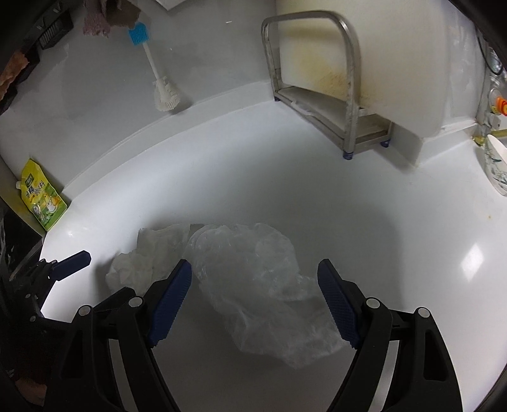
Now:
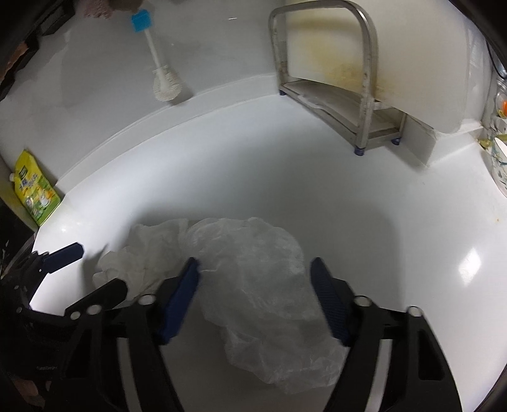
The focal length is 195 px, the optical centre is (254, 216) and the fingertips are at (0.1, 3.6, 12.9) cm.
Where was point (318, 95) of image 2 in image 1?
[310, 101]
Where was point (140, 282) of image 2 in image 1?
[149, 280]
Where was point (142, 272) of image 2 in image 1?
[150, 271]
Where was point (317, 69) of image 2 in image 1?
[307, 76]
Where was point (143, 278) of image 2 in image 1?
[151, 276]
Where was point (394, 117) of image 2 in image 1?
[382, 120]
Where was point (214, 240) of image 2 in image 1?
[215, 243]
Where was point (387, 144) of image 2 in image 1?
[375, 148]
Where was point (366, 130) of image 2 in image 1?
[353, 136]
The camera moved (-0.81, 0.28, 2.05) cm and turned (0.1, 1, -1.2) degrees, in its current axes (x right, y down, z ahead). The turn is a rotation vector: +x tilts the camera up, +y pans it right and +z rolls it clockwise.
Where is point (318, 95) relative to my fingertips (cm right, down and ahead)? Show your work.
In image 1: (310, 101)
Lens distortion: too large to triangulate
Depth by eye ≈ 22.9 cm
Right of the camera ≈ 9.2 cm
Down from the camera ≈ -17.3 cm
From the fingertips = (right, down, depth) − fingertips = (9.2, -17.3, 22.9) − (0.1, 3.6, 12.9) = (9.1, -20.9, 10.0) cm
Between the fingers? no
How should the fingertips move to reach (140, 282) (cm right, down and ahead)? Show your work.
In image 1: (149, 280)
Lens distortion: too large to triangulate
Depth by eye ≈ 12.8 cm
Right of the camera ≈ -8.9 cm
Down from the camera ≈ 5.2 cm
From the fingertips = (right, down, depth) − fingertips = (-8.9, 5.2, 12.8) − (0.1, 3.6, 12.9) = (-9.0, 1.6, -0.1) cm
Between the fingers? no
